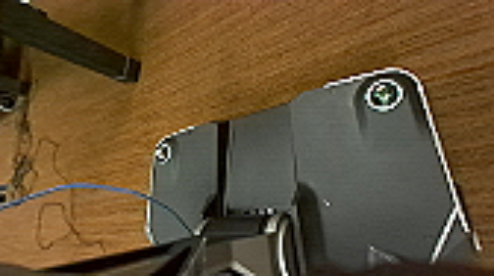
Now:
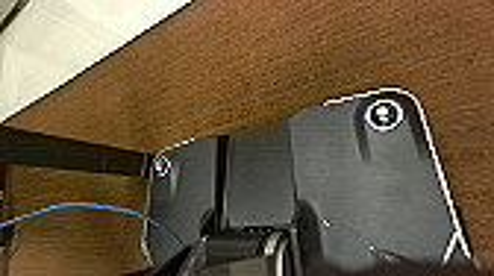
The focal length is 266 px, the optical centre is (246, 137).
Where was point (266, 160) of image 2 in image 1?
[266, 143]
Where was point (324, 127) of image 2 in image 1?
[325, 109]
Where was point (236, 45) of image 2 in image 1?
[236, 30]
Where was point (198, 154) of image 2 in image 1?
[199, 140]
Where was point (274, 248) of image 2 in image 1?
[275, 228]
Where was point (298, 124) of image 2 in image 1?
[298, 107]
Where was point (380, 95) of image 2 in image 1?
[380, 76]
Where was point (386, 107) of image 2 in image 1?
[386, 86]
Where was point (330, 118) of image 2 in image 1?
[330, 100]
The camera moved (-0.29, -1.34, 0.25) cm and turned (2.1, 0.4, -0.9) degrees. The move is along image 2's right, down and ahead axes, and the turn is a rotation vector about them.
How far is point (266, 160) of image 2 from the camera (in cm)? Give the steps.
Match in image 1: (266, 143)
Lens distortion: small
With the camera's turn undone = (266, 143) rotated by (-2.1, -0.4, 0.9) degrees = (264, 153)
Disparity in y = 153 - 160 = -7 px, too small to triangulate
Depth: about 60.8 cm
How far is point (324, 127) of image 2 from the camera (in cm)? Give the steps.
Match in image 1: (325, 109)
Lens distortion: small
With the camera's turn undone = (325, 109) rotated by (-2.1, -0.4, 0.9) degrees = (323, 120)
Disparity in y = 120 - 127 = -7 px, too small to triangulate
Depth: about 51.1 cm
